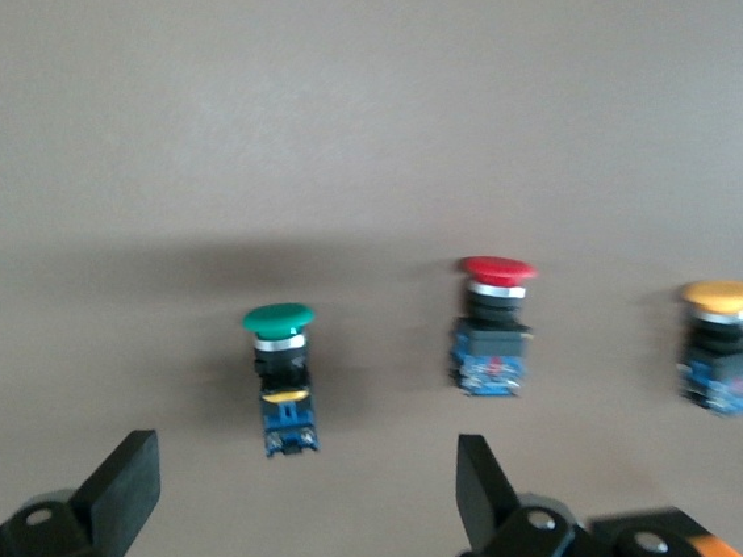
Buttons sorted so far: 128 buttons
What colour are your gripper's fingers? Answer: My gripper's fingers are black.
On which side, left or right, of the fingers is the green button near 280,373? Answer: left
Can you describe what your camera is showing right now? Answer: I see three push-button switches with coloured caps lying in a loose row on a plain pale surface, with my dark gripper fingers at the bottom edge.
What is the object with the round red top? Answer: It is a push-button switch.
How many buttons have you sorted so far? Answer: I have sorted 128 buttons so far.
